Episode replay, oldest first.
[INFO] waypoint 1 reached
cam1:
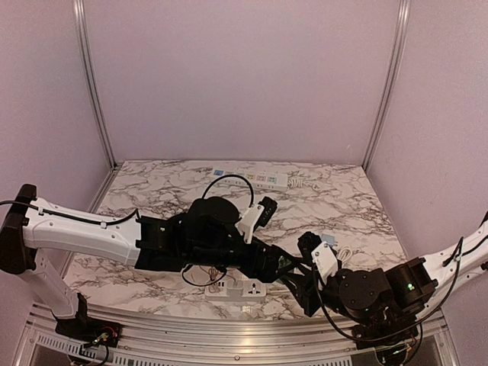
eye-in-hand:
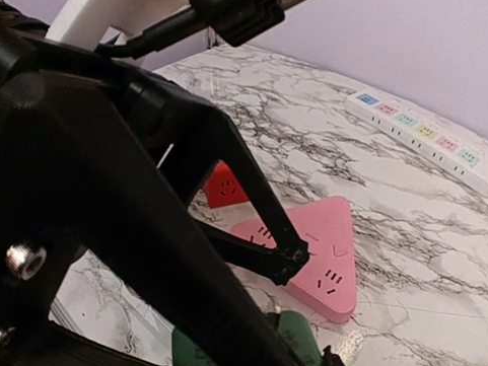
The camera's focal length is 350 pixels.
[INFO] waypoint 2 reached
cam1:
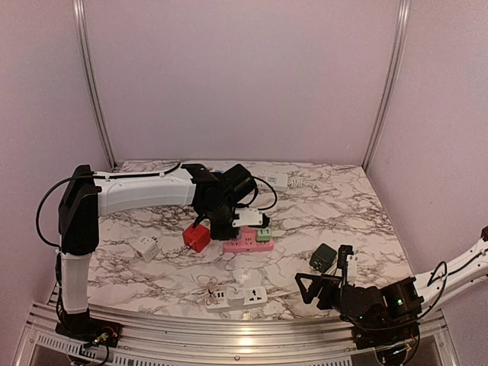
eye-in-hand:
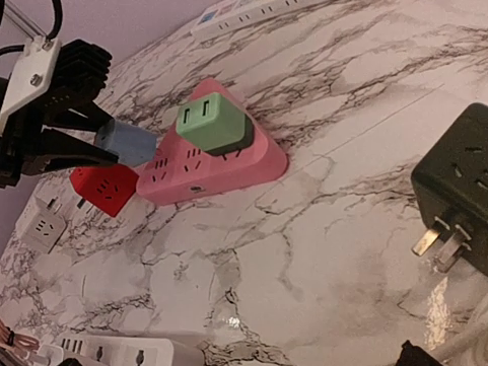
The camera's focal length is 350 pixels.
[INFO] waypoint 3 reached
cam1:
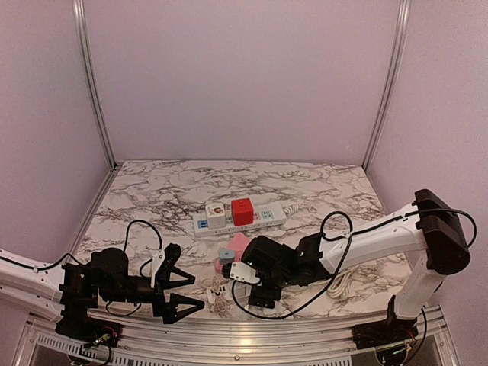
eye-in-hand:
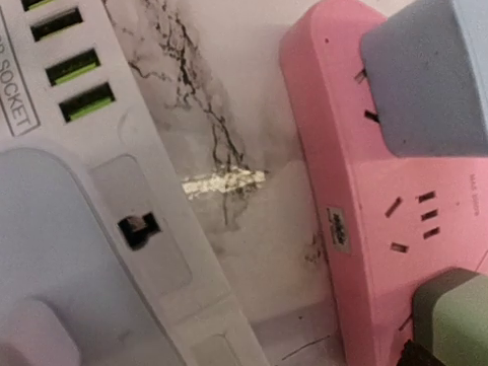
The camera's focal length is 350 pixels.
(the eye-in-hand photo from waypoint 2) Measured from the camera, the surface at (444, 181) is 14 centimeters away.
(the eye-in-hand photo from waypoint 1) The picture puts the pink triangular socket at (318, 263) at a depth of 33 centimeters.
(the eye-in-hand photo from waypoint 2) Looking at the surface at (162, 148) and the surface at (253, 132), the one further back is the surface at (162, 148).
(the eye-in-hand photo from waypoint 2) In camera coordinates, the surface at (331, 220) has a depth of 23 centimeters.
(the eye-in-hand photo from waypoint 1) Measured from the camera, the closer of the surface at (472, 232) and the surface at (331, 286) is the surface at (331, 286).
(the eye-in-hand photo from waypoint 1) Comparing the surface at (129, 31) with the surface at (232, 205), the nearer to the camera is the surface at (129, 31).
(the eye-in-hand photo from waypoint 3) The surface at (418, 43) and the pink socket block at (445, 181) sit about 6 centimeters from each other.
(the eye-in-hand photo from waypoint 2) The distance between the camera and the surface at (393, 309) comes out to 17 centimeters.
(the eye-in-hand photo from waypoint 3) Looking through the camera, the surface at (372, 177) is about 10 centimeters away.
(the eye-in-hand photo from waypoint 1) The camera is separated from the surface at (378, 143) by 55 centimeters.
